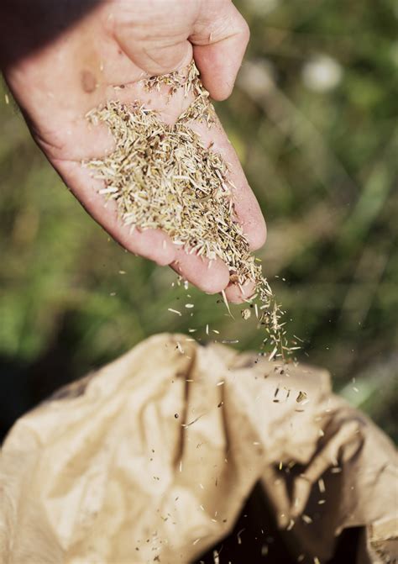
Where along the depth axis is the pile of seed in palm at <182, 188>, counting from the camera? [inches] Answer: Roughly 20.1 inches
